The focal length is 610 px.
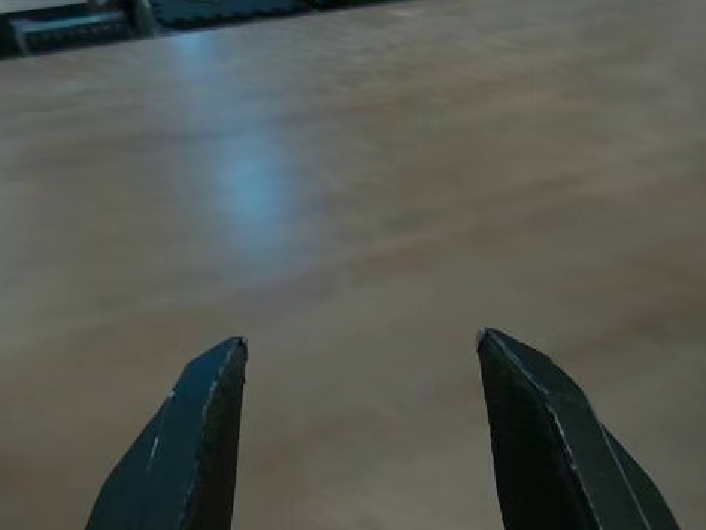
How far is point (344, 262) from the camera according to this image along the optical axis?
28.9cm

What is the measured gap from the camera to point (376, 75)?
0.48m

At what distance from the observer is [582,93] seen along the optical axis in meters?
0.44

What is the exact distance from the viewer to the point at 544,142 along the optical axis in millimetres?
381

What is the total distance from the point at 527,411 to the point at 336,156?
0.30 m

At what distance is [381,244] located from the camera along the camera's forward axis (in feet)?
0.99

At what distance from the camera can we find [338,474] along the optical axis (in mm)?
198

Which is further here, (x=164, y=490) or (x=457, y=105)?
(x=457, y=105)

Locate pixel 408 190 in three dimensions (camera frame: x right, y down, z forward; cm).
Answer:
(3.0, -4.1, 34.1)

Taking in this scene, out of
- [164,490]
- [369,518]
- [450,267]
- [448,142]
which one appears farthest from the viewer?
[448,142]

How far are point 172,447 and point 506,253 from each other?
9.42 inches

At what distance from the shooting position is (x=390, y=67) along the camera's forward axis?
1.606 feet

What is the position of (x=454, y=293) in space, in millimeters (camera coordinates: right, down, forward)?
(44, 12, 271)

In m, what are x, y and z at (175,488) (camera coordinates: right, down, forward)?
(-0.020, 0.026, 0.069)

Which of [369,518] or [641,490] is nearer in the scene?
[641,490]

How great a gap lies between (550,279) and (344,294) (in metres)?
0.09

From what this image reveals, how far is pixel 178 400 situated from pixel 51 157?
14.03 inches

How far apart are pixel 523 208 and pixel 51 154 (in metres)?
0.29

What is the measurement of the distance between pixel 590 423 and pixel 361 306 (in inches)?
7.36

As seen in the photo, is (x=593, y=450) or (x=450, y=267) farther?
(x=450, y=267)

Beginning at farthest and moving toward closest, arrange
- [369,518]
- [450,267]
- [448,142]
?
1. [448,142]
2. [450,267]
3. [369,518]

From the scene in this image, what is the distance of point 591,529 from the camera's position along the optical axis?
6.8 centimetres

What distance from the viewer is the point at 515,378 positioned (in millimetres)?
92
